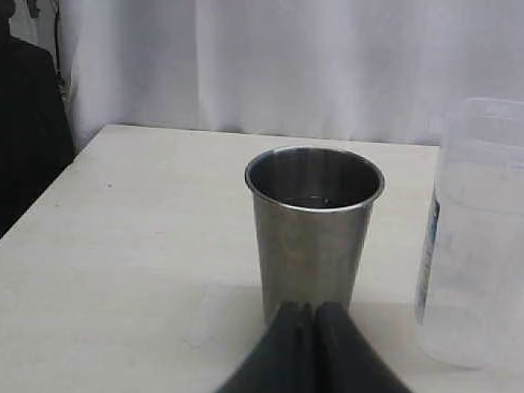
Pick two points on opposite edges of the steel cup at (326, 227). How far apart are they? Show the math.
Actual size ≈ 7.3 cm
Edge pixels: (256, 237), (369, 222)
Size in pixels = sqrt((369 - 256)^2 + (237 - 222)^2) = 114 px
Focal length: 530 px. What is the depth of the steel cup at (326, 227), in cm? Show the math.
Depth = focal length * actual size / size in pixels = 530 * 7.3 / 114 = 33.9 cm
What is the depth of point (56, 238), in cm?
46.6
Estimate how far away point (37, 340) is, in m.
0.37
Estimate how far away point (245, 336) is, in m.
0.38
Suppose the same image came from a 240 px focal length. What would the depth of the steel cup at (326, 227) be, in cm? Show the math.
Depth = focal length * actual size / size in pixels = 240 * 7.3 / 114 = 15.4 cm
